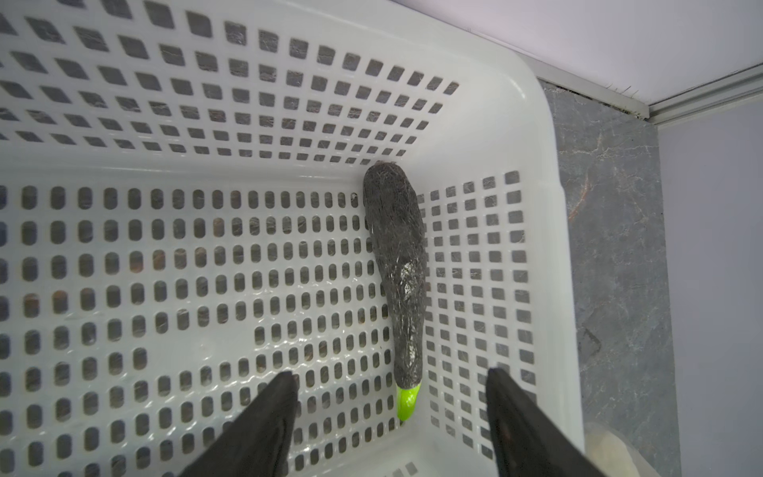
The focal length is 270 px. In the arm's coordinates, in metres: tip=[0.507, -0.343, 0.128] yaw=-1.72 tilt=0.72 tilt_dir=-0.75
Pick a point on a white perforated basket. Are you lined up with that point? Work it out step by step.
White perforated basket: pixel (516, 103)
Spot straight below the gripper: (318, 332)
Offset right in the image ~ 0.072 m
Offset up in the image ~ 0.116 m
Image right, in the arm's axes = (cos(yaw), sin(yaw)) = (cos(-1.72), sin(-1.72)) = (-0.149, -0.989)
Image up, in the arm's axes = (-sin(yaw), cos(yaw)) = (0.989, -0.149)
Move = offset right * image right + offset up * image up = 0.072 * (-0.149, -0.989) + 0.116 * (0.989, -0.149) = (0.104, -0.088) m
Goal = tip + move = (0.507, -0.343) + (0.104, -0.088) = (0.611, -0.431) m
Length of the move = sqrt(0.104**2 + (-0.088)**2) = 0.136 m
Lined up (within 0.02 m)? 0.136 >= 0.02, so no
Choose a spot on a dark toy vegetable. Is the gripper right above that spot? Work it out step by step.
Dark toy vegetable: pixel (398, 268)
Spot straight below the gripper: (318, 332)
Offset right in the image ~ 0.044 m
Offset up in the image ~ 0.039 m
Image right, in the arm's axes = (cos(yaw), sin(yaw)) = (cos(-1.72), sin(-1.72)) = (-0.149, -0.989)
Image up, in the arm's axes = (-sin(yaw), cos(yaw)) = (0.989, -0.149)
Move = offset right * image right + offset up * image up = 0.044 * (-0.149, -0.989) + 0.039 * (0.989, -0.149) = (0.032, -0.049) m
Goal = tip + move = (0.507, -0.343) + (0.032, -0.049) = (0.539, -0.392) m
Length of the move = sqrt(0.032**2 + (-0.049)**2) = 0.059 m
Lined up (within 0.02 m)? 0.059 >= 0.02, so no
